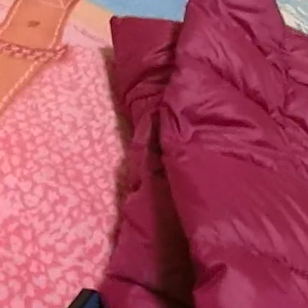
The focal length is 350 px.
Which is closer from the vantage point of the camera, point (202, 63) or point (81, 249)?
point (81, 249)

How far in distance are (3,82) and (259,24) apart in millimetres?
130

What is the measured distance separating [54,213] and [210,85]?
0.256 feet

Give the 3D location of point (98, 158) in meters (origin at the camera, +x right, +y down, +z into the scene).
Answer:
(-0.024, 0.002, 0.153)

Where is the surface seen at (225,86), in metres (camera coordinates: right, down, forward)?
(0.028, -0.028, 0.142)

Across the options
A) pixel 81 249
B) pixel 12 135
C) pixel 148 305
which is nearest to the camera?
pixel 148 305

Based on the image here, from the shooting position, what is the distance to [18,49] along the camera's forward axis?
0.598 feet

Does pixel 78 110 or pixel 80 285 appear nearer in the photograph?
pixel 80 285

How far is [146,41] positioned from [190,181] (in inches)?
3.71

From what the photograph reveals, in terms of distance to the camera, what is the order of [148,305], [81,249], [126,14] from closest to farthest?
[148,305] < [81,249] < [126,14]

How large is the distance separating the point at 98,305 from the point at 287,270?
0.058 metres

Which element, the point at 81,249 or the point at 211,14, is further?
the point at 211,14

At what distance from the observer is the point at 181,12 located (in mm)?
314

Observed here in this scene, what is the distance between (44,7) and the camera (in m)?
0.220

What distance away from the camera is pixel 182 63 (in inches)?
5.60

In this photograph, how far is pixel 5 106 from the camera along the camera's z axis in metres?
0.153

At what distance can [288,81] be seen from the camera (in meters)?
0.165

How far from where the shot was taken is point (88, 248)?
121 millimetres

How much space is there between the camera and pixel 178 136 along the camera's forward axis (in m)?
0.128

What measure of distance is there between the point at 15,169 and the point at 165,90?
0.067 m

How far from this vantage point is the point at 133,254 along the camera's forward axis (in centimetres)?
10.9

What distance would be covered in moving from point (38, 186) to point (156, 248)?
53 mm

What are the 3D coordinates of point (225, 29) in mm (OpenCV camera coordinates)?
(31, -58, 154)
